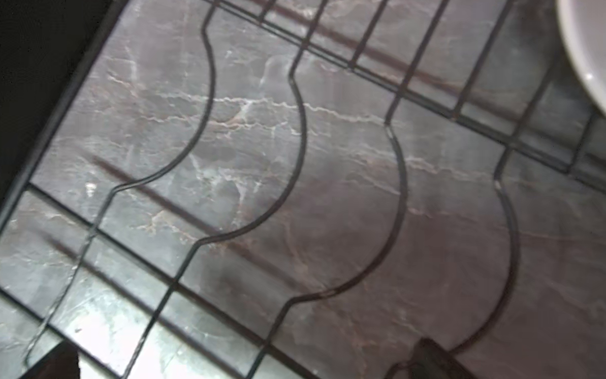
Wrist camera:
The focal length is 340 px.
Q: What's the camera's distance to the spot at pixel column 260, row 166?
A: 13.9 cm
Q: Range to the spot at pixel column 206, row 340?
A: 13.5 cm
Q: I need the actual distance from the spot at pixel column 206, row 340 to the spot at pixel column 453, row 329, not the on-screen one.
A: 9.1 cm
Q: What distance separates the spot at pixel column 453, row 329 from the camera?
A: 13.9 cm
